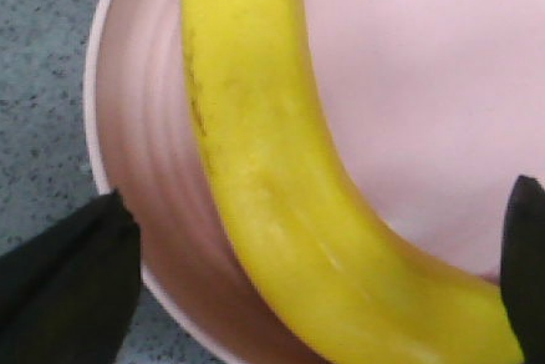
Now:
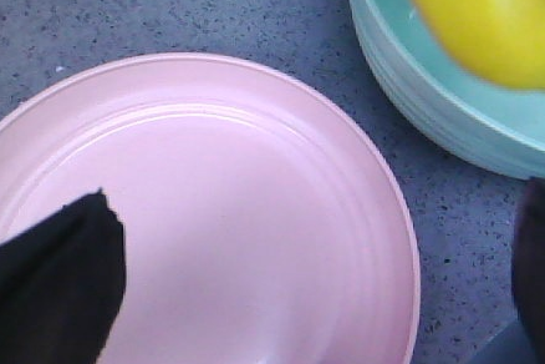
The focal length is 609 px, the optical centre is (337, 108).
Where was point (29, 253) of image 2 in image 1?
on the gripper
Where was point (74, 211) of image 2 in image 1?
on the gripper
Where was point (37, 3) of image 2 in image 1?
out of view
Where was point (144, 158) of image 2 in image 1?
out of view
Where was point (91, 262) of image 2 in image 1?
on the gripper
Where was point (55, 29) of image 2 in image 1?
out of view
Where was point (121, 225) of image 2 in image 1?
on the gripper
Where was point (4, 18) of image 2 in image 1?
out of view
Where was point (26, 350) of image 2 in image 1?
on the gripper
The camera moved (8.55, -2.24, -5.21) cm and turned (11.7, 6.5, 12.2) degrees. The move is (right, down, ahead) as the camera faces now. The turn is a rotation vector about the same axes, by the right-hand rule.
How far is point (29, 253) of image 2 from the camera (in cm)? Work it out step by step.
Same point in image 1: it moves with the camera, so can't triangulate
Estimated depth: about 7.7 cm
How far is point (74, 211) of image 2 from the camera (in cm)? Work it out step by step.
Same point in image 1: it moves with the camera, so can't triangulate
Estimated depth: about 9.0 cm
